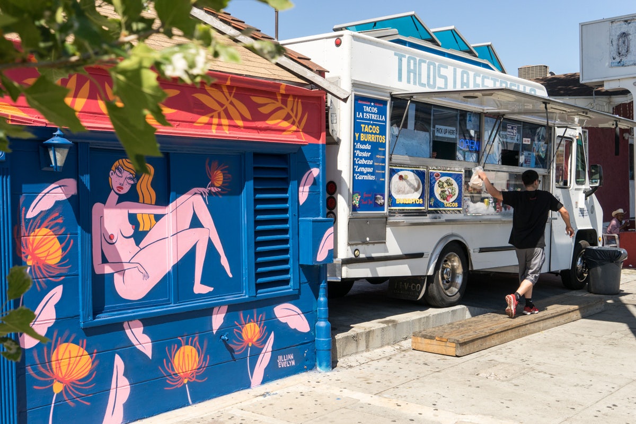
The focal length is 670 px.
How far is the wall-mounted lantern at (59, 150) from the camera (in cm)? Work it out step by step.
Opposite edges: (60, 129), (43, 169)
True size ≈ 28.6 cm
Size in the image = √((60 − 43)² + (169 − 129)²) = 43 px
Distance from the camera = focal length × true size / size in the image = 670 × 28.6 / 43 = 445.6 cm
